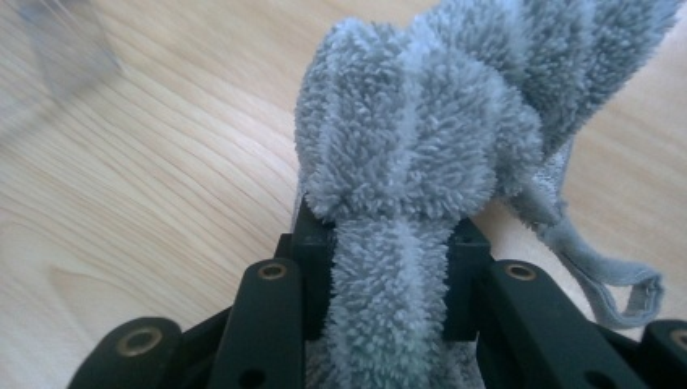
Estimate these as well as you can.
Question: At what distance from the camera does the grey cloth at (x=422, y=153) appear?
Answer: around 7.5 cm

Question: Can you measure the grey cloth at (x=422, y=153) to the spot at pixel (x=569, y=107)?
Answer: around 3.3 cm

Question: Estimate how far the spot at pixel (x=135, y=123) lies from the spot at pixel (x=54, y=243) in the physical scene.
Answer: around 7.4 cm

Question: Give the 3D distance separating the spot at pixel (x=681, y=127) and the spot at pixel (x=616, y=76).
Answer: around 15.9 cm

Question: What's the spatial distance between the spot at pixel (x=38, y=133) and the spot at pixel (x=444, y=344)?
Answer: around 24.0 cm

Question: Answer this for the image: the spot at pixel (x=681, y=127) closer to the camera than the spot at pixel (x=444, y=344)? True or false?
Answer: false

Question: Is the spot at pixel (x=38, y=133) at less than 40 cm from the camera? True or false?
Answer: true

